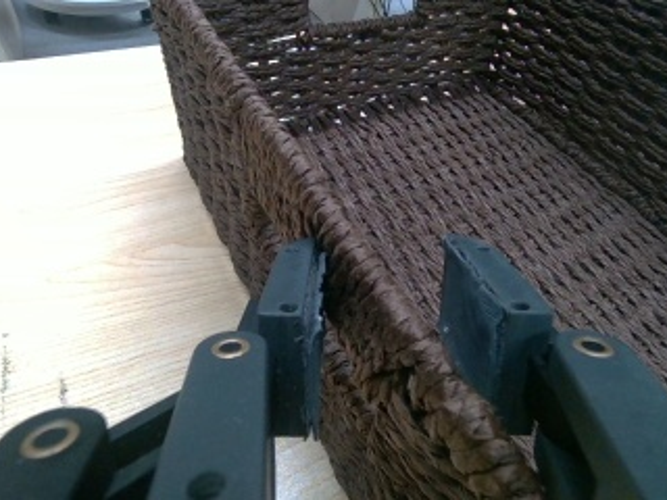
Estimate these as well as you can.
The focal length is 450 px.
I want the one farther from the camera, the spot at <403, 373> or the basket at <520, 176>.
basket at <520, 176>
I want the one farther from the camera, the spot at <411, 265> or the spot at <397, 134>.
spot at <397, 134>
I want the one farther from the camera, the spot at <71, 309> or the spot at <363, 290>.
spot at <71, 309>
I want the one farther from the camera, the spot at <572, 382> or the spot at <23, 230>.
spot at <23, 230>
